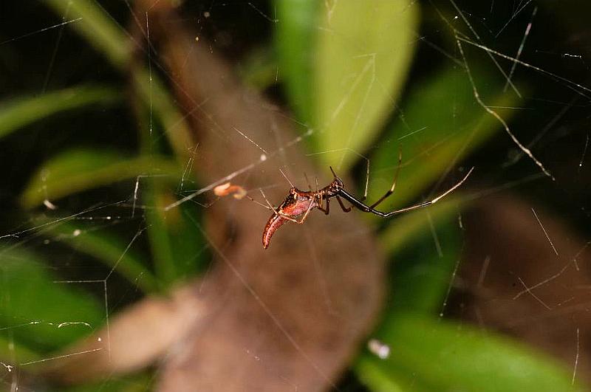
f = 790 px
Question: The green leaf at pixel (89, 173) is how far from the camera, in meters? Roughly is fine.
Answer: 0.06 meters.

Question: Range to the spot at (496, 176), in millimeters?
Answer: 70 millimeters.

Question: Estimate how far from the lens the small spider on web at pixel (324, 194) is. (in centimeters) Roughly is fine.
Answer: 6 centimeters.

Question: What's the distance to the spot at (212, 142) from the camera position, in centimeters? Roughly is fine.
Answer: 6 centimeters.

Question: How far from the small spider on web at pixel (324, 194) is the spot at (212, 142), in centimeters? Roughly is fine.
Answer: 1 centimeter.

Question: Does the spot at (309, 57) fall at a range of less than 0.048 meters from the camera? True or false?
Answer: False.

